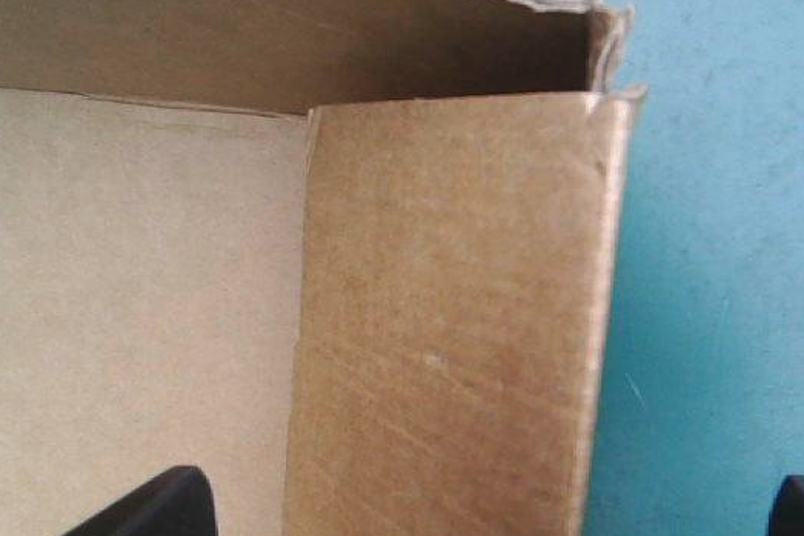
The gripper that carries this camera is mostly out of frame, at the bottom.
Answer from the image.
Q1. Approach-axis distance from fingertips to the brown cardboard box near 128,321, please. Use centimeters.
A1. 12.9 cm

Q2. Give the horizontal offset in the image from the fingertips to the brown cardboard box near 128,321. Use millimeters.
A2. left: 117 mm

